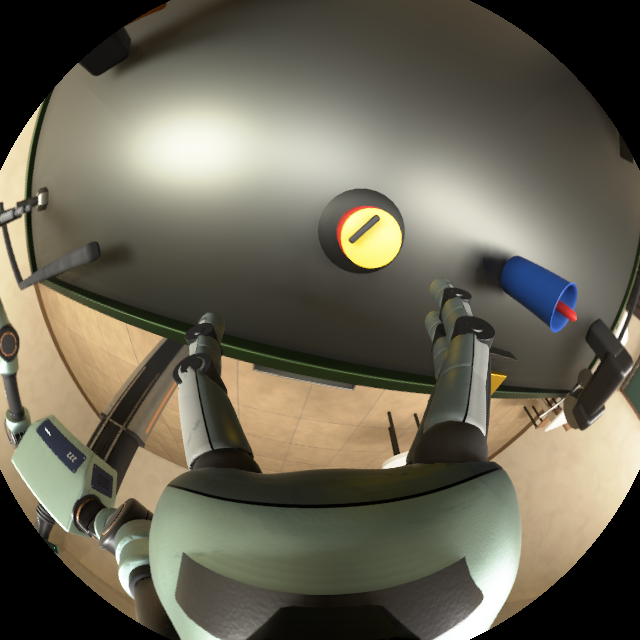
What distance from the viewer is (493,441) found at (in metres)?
2.567

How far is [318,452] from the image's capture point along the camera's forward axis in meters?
2.276

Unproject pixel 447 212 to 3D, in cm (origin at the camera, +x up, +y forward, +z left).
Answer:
(14.9, 23.2, -17.7)

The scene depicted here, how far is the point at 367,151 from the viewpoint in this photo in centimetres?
20.1

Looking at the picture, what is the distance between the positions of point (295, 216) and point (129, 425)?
836 mm

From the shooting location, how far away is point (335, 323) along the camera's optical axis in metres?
0.326

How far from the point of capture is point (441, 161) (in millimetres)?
196

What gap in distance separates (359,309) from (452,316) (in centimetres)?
23.3

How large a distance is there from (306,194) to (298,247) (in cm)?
7.1

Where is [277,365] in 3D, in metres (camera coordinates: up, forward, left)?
(-0.073, 0.334, 0.069)

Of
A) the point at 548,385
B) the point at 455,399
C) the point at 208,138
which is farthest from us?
the point at 548,385

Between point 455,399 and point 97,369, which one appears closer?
point 455,399

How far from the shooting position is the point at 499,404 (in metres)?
1.901

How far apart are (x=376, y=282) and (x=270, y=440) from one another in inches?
96.36

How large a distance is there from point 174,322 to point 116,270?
18.2cm

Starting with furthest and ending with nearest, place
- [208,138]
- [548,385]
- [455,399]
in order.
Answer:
1. [548,385]
2. [208,138]
3. [455,399]

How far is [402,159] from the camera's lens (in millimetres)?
202

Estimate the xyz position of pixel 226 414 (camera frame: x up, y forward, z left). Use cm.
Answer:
(-3.1, 6.1, 3.1)

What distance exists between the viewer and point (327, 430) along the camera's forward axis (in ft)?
6.498

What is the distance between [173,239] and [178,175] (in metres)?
0.100

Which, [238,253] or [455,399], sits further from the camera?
[238,253]

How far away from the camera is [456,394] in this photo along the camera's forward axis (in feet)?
0.143

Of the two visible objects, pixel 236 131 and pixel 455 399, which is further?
pixel 236 131
